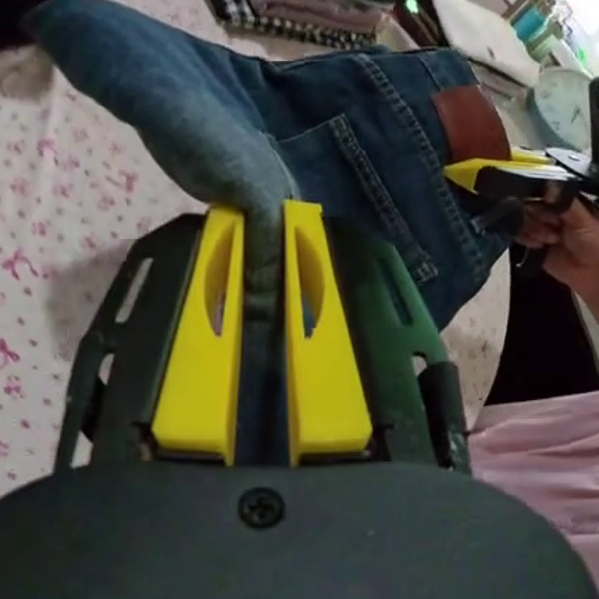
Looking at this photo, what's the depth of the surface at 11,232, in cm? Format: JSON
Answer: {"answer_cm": 32.1}
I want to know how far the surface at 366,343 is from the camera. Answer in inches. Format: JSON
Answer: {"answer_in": 3.3}
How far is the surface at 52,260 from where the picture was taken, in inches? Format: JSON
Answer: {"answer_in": 13.3}
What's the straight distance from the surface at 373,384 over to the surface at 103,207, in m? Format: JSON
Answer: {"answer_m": 0.390}
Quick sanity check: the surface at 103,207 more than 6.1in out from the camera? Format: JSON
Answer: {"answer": true}
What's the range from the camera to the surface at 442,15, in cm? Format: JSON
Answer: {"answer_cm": 77.6}
